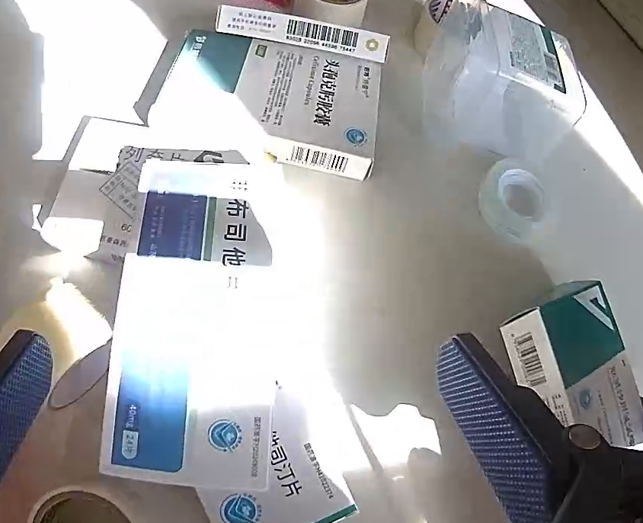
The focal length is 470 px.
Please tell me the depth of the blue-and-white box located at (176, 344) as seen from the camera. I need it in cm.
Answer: Its depth is about 16.5 centimeters.
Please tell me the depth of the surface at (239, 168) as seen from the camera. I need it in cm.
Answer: Its depth is about 20.0 centimeters.
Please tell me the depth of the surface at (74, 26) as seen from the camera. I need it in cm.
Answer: Its depth is about 26.1 centimeters.
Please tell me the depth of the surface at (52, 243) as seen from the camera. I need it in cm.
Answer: Its depth is about 20.7 centimeters.
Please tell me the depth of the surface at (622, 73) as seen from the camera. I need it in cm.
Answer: Its depth is about 78.9 centimeters.
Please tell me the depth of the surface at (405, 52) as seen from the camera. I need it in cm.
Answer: Its depth is about 29.5 centimeters.
